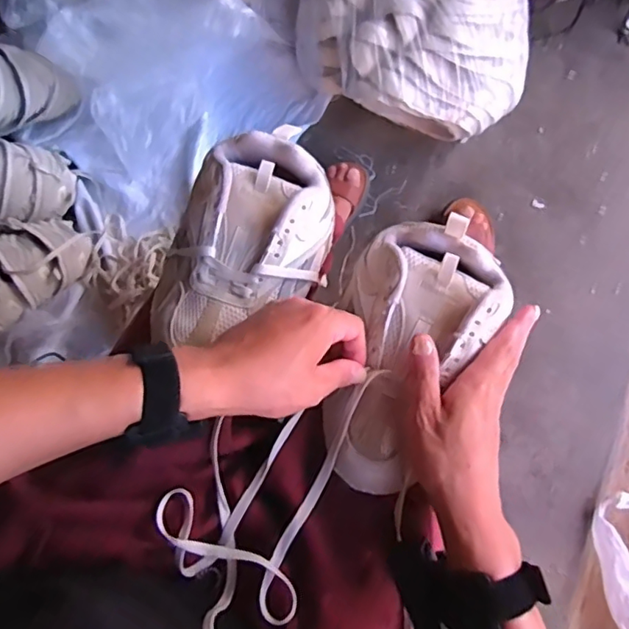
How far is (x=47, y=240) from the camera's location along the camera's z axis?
0.85 metres

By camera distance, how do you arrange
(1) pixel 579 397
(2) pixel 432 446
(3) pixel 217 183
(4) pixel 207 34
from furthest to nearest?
(1) pixel 579 397
(4) pixel 207 34
(3) pixel 217 183
(2) pixel 432 446

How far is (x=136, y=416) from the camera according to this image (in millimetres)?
331

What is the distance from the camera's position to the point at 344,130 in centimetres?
99.0

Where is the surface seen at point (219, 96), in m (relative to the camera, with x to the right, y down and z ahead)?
(-0.174, -0.399, 0.957)

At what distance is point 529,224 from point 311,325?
709mm

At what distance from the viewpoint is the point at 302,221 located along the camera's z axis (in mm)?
433

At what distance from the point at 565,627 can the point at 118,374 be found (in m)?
0.81

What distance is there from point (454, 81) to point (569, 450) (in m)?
0.61

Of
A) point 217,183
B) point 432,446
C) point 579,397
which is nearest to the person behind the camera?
point 432,446

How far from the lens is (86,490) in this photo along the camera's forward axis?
1.498ft

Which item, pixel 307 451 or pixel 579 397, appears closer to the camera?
pixel 307 451

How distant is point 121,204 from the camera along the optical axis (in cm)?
94.7

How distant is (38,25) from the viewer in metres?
0.82

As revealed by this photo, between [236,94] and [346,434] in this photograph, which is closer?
[346,434]

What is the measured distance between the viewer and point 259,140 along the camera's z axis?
0.45 metres

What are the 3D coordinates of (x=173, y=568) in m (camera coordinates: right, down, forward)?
(-0.109, 0.191, 0.441)

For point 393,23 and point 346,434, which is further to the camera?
point 393,23

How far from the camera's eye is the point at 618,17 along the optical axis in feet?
3.34

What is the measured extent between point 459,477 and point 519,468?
1.905ft

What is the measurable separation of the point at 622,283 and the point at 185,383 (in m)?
0.85

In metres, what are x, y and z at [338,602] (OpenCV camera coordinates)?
(0.017, 0.208, 0.432)

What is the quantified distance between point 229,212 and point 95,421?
0.20 meters
